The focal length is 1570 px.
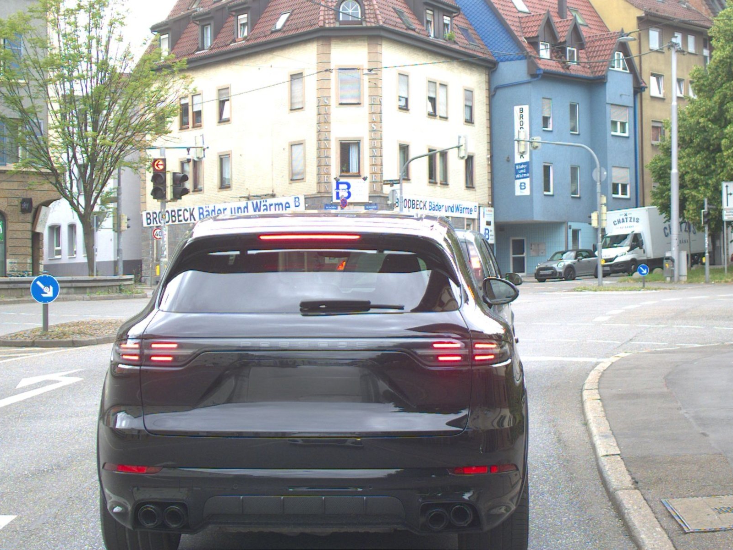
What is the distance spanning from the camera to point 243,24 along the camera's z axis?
7676cm

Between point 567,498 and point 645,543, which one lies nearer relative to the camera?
point 645,543

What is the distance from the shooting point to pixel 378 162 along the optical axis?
70.1 meters

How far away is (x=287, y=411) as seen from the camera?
6.52m

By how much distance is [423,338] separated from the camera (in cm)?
660

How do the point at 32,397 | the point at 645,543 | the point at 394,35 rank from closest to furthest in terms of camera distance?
the point at 645,543 → the point at 32,397 → the point at 394,35

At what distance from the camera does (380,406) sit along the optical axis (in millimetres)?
6483

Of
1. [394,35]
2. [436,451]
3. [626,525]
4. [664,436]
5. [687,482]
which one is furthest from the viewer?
[394,35]

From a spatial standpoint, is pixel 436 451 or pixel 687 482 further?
pixel 687 482

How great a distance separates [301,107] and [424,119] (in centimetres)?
575

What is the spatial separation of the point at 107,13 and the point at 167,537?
46.8m

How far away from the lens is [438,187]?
242 feet

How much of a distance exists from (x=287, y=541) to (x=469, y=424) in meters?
0.95

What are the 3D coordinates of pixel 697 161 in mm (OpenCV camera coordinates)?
(13845, -4710, 65891)

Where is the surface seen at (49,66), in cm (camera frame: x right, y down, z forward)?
(-1080, -705, 5330)

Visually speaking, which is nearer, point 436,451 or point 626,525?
point 436,451

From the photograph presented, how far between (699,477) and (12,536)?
3.98 meters

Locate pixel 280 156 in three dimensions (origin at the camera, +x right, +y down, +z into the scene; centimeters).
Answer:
(-402, -549, 7325)

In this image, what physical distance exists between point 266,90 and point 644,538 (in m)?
67.2

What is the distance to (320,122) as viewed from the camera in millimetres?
70857

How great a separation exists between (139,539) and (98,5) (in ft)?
149

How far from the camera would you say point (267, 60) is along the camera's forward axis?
74187 millimetres

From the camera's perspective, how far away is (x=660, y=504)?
8.60m
